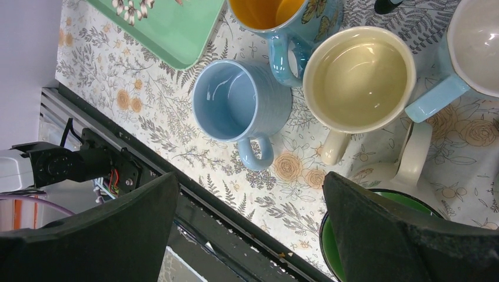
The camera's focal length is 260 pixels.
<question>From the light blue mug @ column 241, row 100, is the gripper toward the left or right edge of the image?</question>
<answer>Right.</answer>
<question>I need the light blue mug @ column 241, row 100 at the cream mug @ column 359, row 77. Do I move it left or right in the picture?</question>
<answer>Right.</answer>
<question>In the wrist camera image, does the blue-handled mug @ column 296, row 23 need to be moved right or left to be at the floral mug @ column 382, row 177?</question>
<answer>Right.</answer>
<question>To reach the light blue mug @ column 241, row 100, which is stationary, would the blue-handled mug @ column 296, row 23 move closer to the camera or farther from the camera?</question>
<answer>Farther.</answer>
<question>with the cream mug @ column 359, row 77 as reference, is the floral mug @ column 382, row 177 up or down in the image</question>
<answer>Down.</answer>
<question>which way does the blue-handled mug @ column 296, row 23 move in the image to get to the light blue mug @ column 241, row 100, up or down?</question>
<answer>Down.</answer>
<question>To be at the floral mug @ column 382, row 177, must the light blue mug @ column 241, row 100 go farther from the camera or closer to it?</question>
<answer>Closer.</answer>
